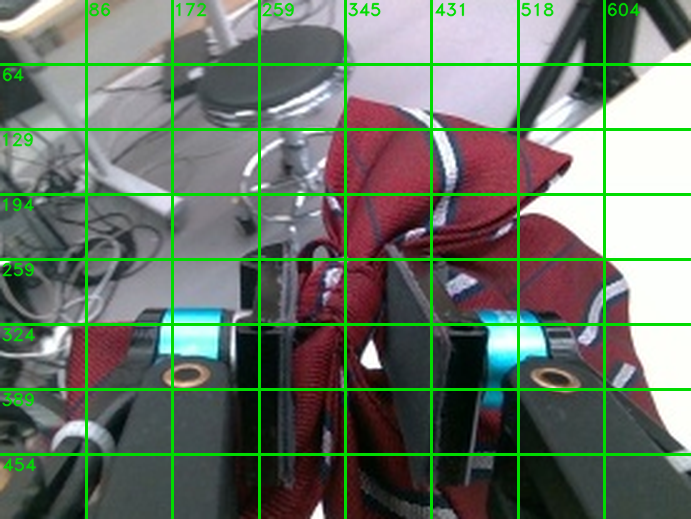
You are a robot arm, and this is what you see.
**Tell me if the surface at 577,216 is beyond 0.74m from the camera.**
no

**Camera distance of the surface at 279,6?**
approx. 2.40m

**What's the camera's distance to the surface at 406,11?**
approx. 2.04m

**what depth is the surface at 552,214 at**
approx. 0.37m

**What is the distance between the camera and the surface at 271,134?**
approx. 1.70m

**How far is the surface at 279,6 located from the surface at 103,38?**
approx. 1.05m

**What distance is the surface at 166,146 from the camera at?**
approx. 1.81m

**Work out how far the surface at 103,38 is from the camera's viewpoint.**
approx. 1.56m

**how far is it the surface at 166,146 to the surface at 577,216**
approx. 1.68m

